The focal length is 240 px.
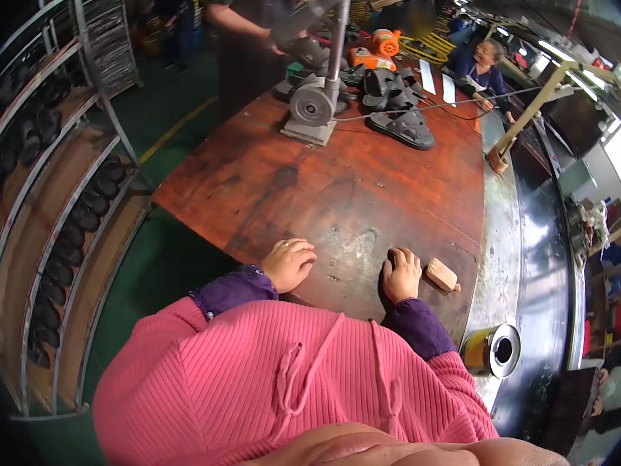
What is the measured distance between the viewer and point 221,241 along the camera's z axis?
511 mm

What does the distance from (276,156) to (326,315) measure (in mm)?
466

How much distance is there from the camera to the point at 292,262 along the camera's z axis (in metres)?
0.47

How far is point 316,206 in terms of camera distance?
592 millimetres

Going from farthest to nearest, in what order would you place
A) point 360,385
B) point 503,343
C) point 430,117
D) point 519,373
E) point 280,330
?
point 430,117
point 519,373
point 503,343
point 280,330
point 360,385

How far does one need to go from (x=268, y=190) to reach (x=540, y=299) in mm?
1113

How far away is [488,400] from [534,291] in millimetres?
512

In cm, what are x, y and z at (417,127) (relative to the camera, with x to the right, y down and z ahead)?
(36.8, -36.7, 71.1)

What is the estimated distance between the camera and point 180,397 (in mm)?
136

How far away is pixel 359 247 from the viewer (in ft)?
1.85

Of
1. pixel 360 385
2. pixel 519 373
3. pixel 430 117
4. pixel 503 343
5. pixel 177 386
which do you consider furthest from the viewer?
pixel 430 117

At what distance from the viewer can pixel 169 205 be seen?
0.52 m

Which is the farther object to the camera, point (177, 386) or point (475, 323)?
point (475, 323)

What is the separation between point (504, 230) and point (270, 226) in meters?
0.81

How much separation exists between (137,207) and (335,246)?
1.13 metres

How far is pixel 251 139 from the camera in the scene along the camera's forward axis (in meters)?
0.65

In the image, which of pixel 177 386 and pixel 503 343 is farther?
pixel 503 343

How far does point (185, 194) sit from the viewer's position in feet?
1.77

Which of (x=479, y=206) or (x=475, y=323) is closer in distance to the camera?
(x=475, y=323)

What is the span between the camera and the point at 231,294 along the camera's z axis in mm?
380

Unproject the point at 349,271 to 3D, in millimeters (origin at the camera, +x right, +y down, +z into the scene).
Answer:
(89, 89, 536)

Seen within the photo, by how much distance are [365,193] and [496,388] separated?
715 millimetres

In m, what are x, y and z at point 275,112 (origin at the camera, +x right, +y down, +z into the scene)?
(-0.120, -0.401, 0.720)
